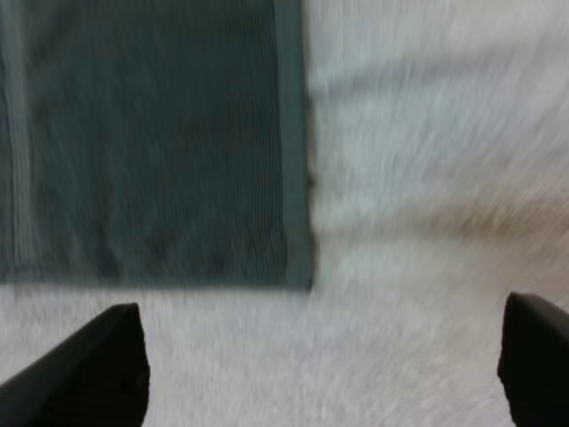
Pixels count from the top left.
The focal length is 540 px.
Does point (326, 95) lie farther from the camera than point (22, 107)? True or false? false
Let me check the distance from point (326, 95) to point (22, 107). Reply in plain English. The direct distance between point (326, 95) and point (22, 107) works out to 235 millimeters.
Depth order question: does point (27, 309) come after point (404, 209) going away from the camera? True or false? true
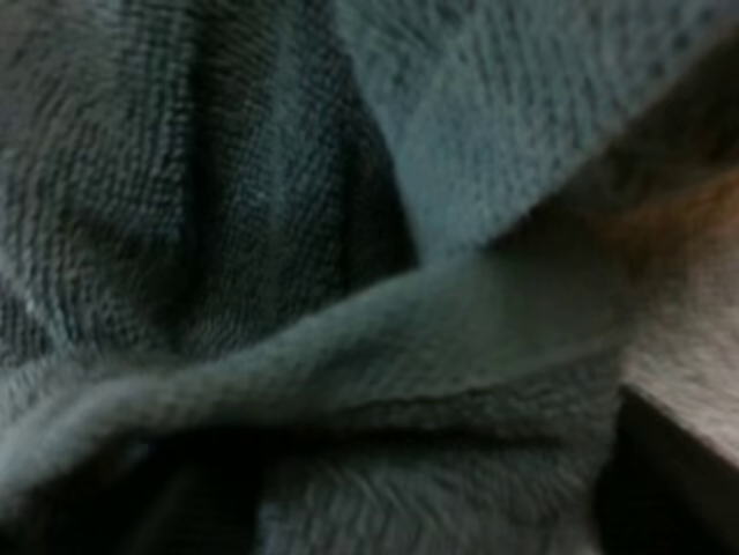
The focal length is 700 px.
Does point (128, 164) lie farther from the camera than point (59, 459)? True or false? true
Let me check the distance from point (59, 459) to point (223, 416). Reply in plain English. The direct distance between point (59, 459) and point (223, 416) works out to 23 millimeters.
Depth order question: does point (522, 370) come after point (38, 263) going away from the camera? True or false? false
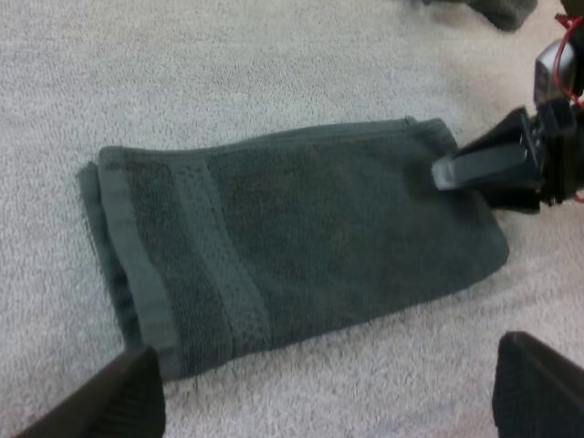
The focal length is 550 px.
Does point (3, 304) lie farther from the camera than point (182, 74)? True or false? false
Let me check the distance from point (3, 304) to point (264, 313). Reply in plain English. The direct distance between point (3, 304) and point (264, 313) works out to 138 millimeters.
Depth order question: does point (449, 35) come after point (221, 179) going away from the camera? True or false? true
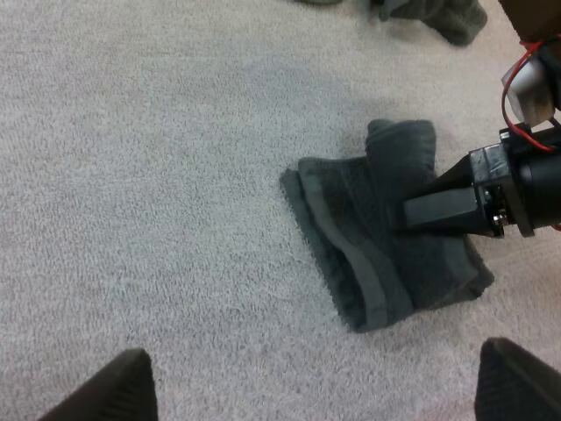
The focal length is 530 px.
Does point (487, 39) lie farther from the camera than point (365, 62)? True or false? true
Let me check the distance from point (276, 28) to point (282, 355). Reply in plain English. The direct distance between point (276, 28) and point (282, 355) works out to 281 millimeters.
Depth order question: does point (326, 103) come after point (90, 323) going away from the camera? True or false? true
